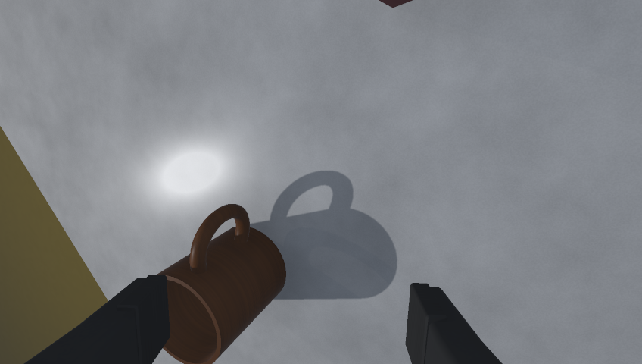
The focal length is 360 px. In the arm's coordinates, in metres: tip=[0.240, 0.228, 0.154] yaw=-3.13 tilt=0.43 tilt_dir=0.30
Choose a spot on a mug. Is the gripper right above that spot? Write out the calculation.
Mug: pixel (220, 286)
Spot straight below the gripper: (389, 189)
Offset right in the image ≈ -0.086 m
Offset up in the image ≈ -0.059 m
Image right, in the arm's axes = (cos(yaw), sin(yaw)) = (cos(-3.13), sin(-3.13)) = (-1.000, -0.012)
Image up, in the arm's axes = (-sin(yaw), cos(yaw)) = (0.012, -1.000)
Move = offset right × image right + offset up × image up = -0.086 × (-1.000, -0.012) + (-0.059) × (0.012, -1.000) = (0.085, 0.060) m
Goal = tip + move = (0.240, 0.228) + (0.085, 0.060) = (0.325, 0.288) m
Distance to move = √(0.085² + 0.060²) = 0.104 m
Lined up (within 0.02 m)? 0.104 ≥ 0.02, so no
